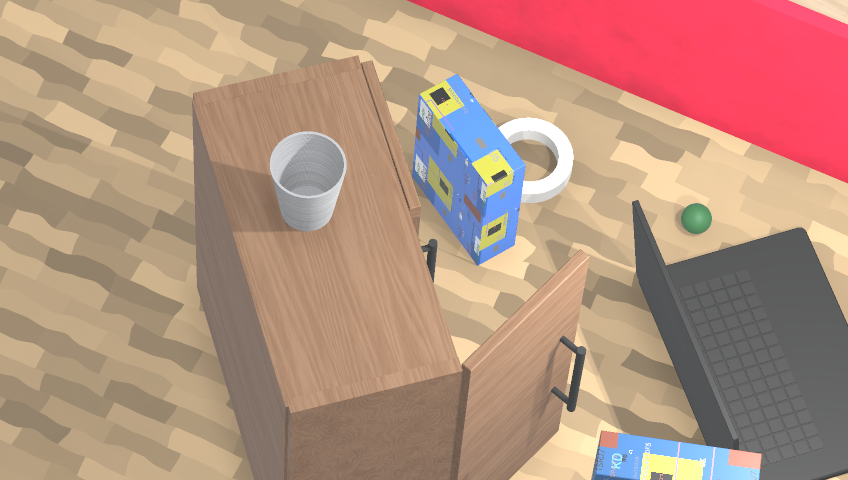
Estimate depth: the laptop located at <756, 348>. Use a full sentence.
The distance from the camera to the laptop located at <756, 348> is 14.7 feet.
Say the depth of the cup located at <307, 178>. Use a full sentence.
Looking through the camera, the cup located at <307, 178> is about 13.2 feet away.
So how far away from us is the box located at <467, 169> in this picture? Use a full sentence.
The camera is separated from the box located at <467, 169> by 14.4 feet.
